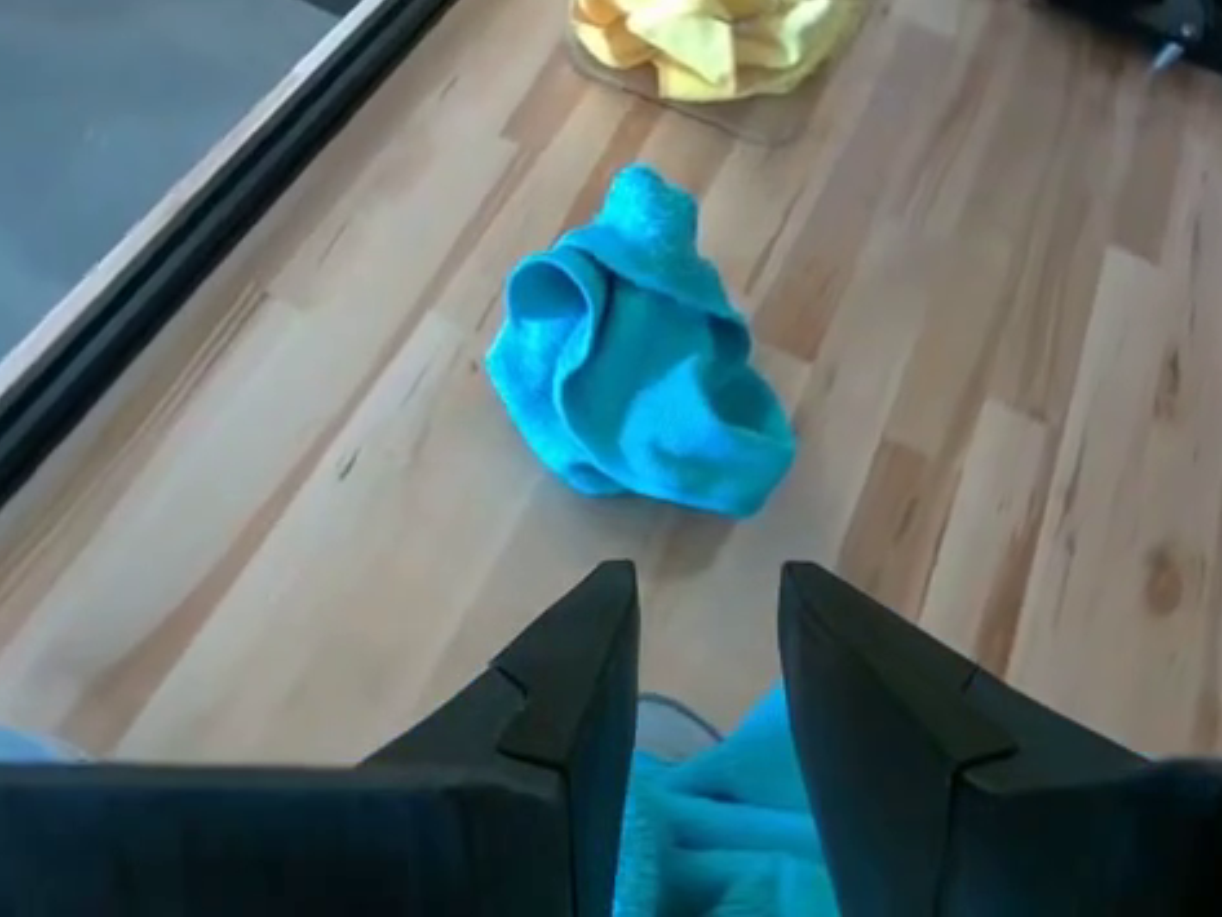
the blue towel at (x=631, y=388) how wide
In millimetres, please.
110 millimetres

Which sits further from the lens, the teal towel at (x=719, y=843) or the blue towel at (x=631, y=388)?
the blue towel

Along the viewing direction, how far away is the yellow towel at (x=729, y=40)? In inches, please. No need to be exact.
17 inches

